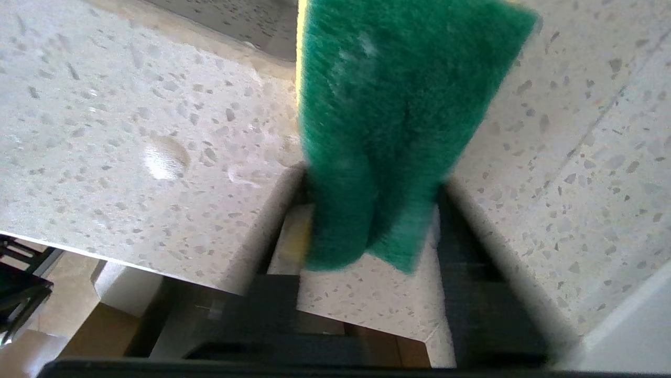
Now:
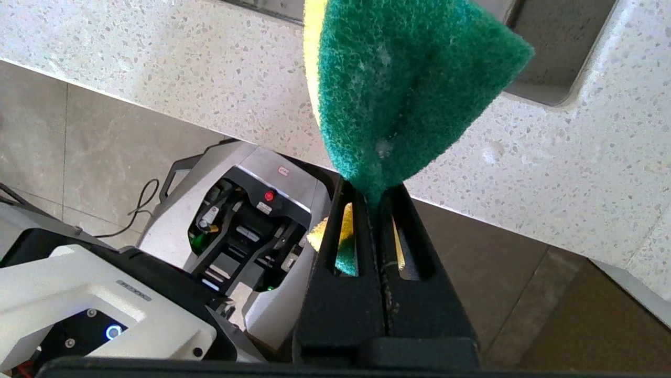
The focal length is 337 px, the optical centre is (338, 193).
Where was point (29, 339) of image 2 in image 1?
out of view
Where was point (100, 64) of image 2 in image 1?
out of view
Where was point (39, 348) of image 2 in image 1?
out of view
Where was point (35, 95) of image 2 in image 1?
out of view
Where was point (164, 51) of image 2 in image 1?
out of view
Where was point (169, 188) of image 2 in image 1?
out of view
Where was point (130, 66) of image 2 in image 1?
out of view
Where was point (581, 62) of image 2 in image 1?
out of view
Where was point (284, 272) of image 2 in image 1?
hidden
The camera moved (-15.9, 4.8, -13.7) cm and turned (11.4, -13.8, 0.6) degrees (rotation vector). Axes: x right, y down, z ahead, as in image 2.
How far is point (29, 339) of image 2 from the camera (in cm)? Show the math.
Same point in image 1: out of view, so can't triangulate
Estimated depth ≈ 34.5 cm
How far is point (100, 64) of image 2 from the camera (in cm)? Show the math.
Same point in image 1: out of view, so can't triangulate
Estimated depth ≈ 28.1 cm
